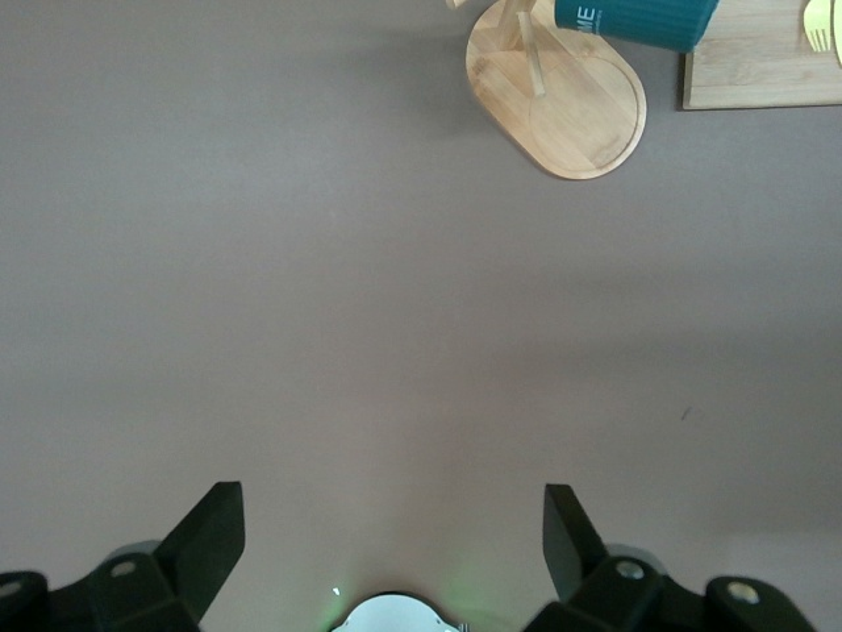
Input: Relative to my gripper, is the dark teal cup on the left or the right?
(A) left
(B) right
Output: B
Input: Compute the distance along the gripper's forward axis from the finger tips to the dark teal cup.
(A) 17.8 cm
(B) 4.6 cm
(C) 9.1 cm
(D) 2.4 cm
Output: A
Input: Looking through the wrist camera, do I go up or down to face the dark teal cup head-on?
(A) up
(B) down
Output: A
